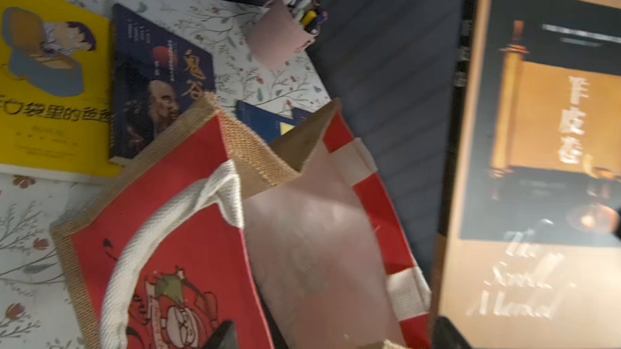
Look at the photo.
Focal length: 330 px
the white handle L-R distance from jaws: left: 2.6 inches
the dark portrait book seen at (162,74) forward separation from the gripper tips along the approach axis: 14.8 inches
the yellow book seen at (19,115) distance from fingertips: 14.8 inches
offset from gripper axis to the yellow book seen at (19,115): left: 11.7 inches and down: 1.0 inches
